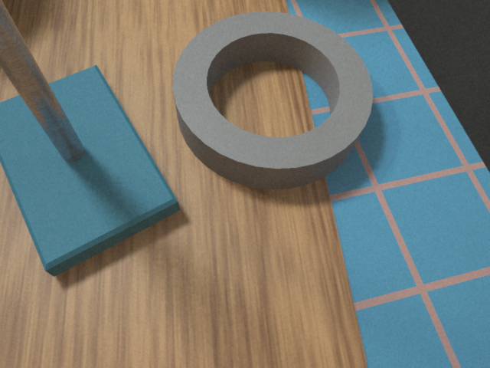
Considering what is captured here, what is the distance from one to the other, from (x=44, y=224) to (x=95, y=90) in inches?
3.25

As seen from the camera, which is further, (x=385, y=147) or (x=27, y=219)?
(x=385, y=147)

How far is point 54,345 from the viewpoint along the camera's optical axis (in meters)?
0.186

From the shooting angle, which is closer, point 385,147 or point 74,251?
point 74,251

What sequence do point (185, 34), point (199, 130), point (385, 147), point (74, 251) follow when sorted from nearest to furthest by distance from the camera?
point (74, 251) → point (199, 130) → point (385, 147) → point (185, 34)

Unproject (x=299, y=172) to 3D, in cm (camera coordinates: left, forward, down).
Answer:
(-2.9, 21.4, -0.6)

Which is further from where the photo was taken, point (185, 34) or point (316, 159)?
point (185, 34)

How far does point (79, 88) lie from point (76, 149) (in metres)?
0.048

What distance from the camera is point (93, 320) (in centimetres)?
19.2

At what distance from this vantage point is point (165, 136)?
0.240 metres

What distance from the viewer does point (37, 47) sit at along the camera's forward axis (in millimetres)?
266

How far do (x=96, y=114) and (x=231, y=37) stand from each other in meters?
0.091

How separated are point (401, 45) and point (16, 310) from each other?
28.3cm

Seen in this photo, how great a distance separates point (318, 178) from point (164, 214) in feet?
0.283

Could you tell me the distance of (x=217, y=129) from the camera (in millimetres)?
215

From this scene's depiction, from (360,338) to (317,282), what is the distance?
1.27 inches

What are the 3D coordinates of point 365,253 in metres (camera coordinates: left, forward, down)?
(-0.063, 0.215, 0.036)

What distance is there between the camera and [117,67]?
0.262 meters

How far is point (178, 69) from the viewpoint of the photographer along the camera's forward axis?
0.233 metres

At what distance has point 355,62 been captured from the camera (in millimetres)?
242

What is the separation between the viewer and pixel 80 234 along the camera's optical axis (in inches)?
7.68

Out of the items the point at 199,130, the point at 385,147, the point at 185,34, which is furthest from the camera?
the point at 185,34

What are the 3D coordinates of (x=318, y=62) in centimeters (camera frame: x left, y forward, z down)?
(-4.6, 25.2, -7.5)
